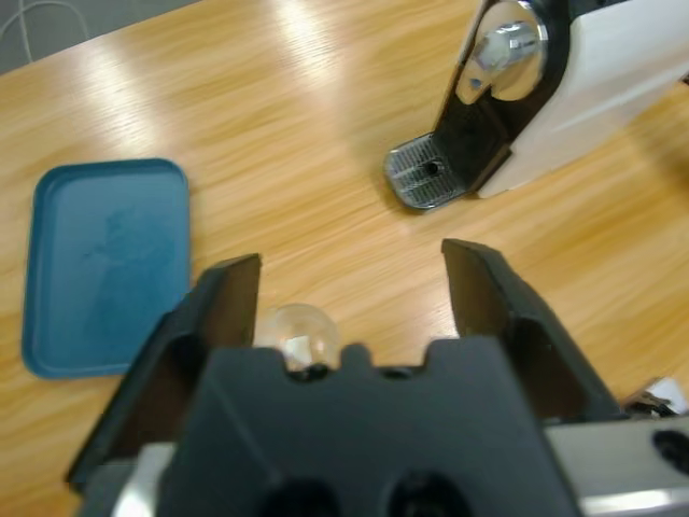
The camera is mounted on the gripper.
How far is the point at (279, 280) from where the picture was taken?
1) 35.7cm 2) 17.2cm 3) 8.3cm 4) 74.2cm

1

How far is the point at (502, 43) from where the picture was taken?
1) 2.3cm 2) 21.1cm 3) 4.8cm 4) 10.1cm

2

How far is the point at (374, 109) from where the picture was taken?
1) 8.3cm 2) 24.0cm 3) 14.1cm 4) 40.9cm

4

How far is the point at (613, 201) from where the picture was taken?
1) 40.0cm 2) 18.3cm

1

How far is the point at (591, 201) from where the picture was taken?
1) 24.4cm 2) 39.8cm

2

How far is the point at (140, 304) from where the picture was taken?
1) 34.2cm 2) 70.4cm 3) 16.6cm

1

